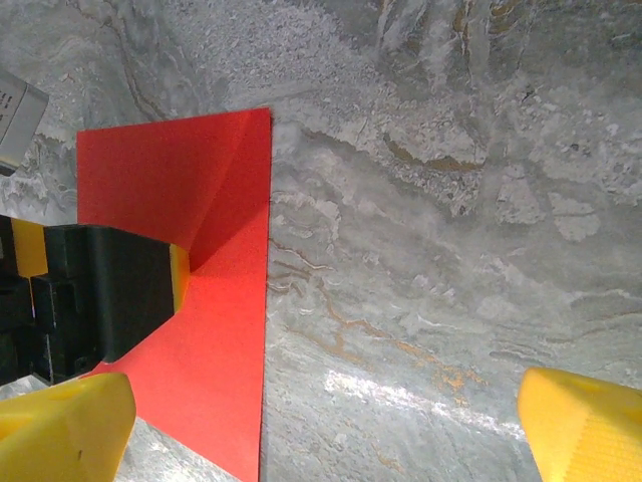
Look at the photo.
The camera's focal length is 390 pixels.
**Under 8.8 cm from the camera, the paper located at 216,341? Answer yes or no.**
No

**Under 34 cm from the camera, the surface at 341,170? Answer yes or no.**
Yes

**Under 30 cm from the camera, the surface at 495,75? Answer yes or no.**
Yes

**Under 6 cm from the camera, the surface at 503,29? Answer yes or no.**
No

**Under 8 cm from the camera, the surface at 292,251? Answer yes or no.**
No

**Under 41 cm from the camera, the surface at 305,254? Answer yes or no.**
Yes

